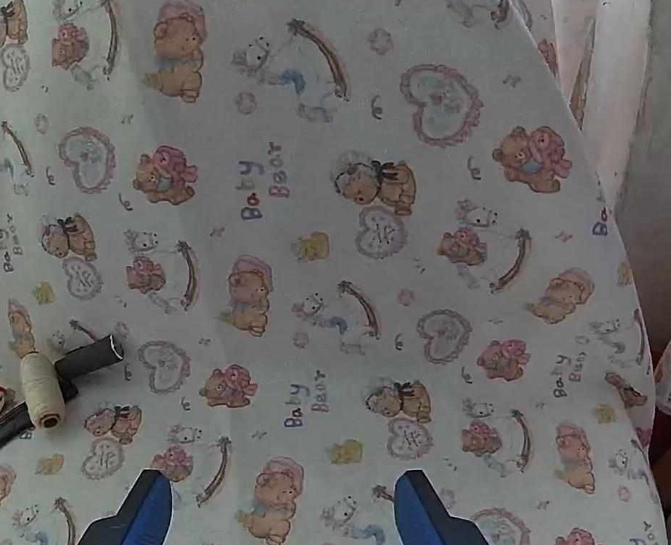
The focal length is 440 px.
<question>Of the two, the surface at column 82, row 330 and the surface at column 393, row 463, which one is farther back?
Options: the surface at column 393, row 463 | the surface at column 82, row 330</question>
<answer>the surface at column 82, row 330</answer>
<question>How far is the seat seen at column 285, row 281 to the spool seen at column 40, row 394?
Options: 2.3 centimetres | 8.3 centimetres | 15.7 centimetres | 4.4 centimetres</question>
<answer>15.7 centimetres</answer>
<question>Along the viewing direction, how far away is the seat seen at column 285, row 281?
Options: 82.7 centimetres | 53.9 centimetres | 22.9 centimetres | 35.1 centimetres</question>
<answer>22.9 centimetres</answer>
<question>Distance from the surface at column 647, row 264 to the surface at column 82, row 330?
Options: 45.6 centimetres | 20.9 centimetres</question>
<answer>45.6 centimetres</answer>
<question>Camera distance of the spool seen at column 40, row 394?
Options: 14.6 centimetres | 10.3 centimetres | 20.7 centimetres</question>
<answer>20.7 centimetres</answer>
